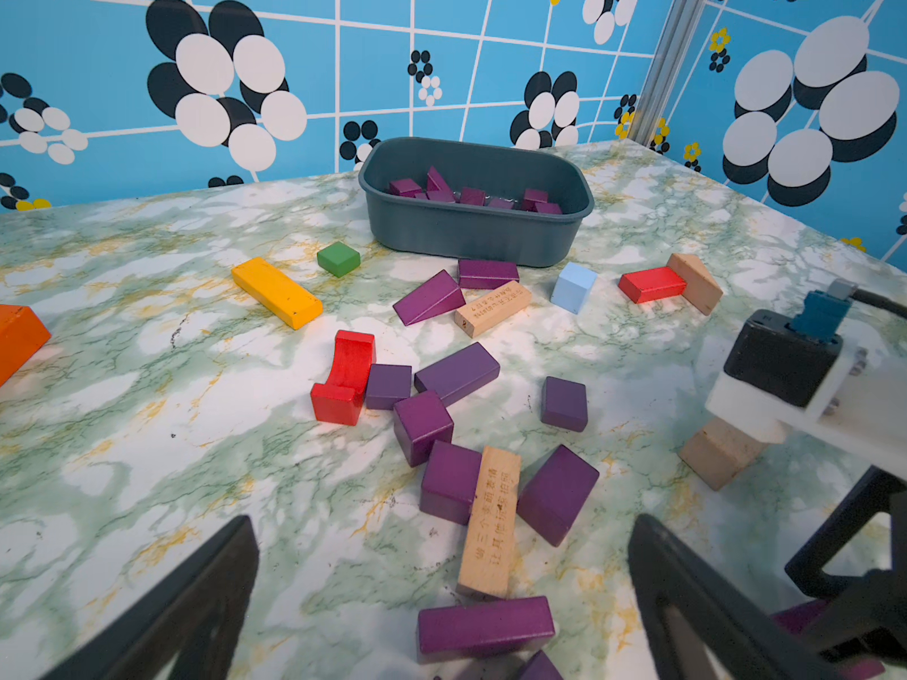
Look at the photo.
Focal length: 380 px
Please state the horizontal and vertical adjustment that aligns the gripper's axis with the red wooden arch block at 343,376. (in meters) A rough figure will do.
The in-plane displacement from the gripper axis to the red wooden arch block at 343,376 amounts to 0.07 meters to the left and 0.07 meters down.
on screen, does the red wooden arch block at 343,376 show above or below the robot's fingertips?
In the photo, the red wooden arch block at 343,376 is above the robot's fingertips.
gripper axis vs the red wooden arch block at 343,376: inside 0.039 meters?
No
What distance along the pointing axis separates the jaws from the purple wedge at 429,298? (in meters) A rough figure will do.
Roughly 0.25 meters.
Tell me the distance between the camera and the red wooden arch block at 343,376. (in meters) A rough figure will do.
The red wooden arch block at 343,376 sits about 0.28 meters away.
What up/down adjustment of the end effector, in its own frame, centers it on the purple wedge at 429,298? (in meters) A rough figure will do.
In the gripper's frame, the vertical correction needed to align with the purple wedge at 429,298 is 0.05 meters down.
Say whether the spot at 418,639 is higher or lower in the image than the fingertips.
In the image, the spot at 418,639 appears lower than the fingertips.
